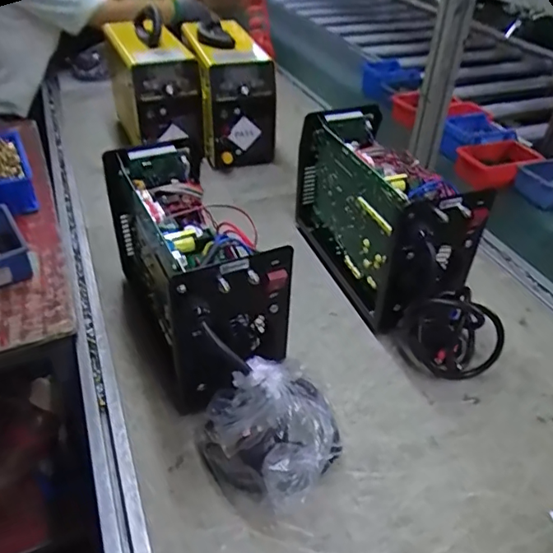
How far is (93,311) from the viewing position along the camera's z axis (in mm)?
736

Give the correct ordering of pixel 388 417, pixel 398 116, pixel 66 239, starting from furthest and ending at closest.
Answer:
pixel 398 116 > pixel 66 239 > pixel 388 417

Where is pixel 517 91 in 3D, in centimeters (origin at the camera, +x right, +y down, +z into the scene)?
(76.3, -58.6, 164.2)

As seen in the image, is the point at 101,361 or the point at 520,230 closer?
the point at 101,361

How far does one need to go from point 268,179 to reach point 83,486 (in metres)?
0.702

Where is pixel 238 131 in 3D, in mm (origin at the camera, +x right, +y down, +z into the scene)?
(-76, -287, 1024)

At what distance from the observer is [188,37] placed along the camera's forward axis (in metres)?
1.129

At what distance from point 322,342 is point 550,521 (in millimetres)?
317

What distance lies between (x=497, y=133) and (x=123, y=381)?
3.065 feet

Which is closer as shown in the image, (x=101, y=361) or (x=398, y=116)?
(x=101, y=361)

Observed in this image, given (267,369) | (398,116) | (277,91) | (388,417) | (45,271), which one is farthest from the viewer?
(398,116)

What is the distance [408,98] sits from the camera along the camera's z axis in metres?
1.229

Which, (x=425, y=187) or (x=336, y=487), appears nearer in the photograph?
(x=336, y=487)

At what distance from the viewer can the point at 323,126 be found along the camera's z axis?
0.761 metres

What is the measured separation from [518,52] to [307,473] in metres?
1.902

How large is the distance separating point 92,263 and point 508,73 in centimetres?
150.2

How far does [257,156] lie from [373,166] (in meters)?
0.451

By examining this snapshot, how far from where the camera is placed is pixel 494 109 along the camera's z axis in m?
1.581

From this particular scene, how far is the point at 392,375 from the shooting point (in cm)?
64.9

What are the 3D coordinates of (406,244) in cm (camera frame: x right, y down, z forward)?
(15.1, -3.7, 60.2)

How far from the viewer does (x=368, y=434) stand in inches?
22.95

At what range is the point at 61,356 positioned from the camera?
680 mm

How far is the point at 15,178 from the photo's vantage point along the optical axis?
0.812 m
